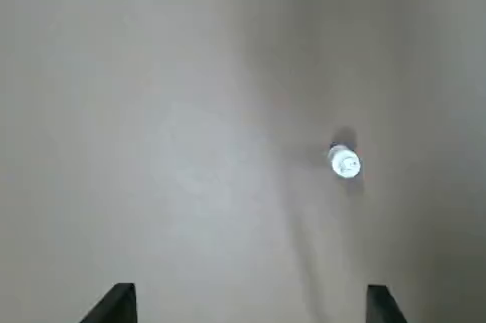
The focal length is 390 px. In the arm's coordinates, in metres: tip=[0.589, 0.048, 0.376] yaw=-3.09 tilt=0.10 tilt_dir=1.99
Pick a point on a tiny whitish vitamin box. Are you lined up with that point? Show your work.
Tiny whitish vitamin box: at (344, 162)
Going straight down, the gripper lands at: (263, 139)
Offset right in the image ≈ 0.100 m
Offset up in the image ≈ -0.022 m
Image right, in the arm's axes = (cos(yaw), sin(yaw)) = (cos(-3.09), sin(-3.09)) = (-0.999, -0.052)
Image up, in the arm's axes = (-sin(yaw), cos(yaw)) = (0.052, -0.999)
Move = offset right × image right + offset up × image up = 0.100 × (-0.999, -0.052) + (-0.022) × (0.052, -0.999) = (-0.101, 0.017) m
Target = tip + move = (0.589, 0.048) + (-0.101, 0.017) = (0.488, 0.065) m
Length of the move = √((-0.101)² + 0.017²) = 0.102 m
Lined up (within 0.02 m)? 0.102 ≥ 0.02, so no
